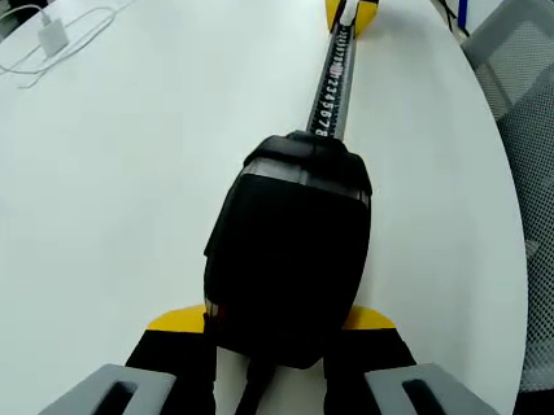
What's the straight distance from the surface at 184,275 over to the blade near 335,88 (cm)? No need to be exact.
18 cm

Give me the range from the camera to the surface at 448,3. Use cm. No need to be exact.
206 cm

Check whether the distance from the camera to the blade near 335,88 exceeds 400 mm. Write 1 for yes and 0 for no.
0

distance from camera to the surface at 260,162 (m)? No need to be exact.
0.07 m

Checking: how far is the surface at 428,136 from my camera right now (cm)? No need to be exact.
20 cm

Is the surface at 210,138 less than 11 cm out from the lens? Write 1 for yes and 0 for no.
0

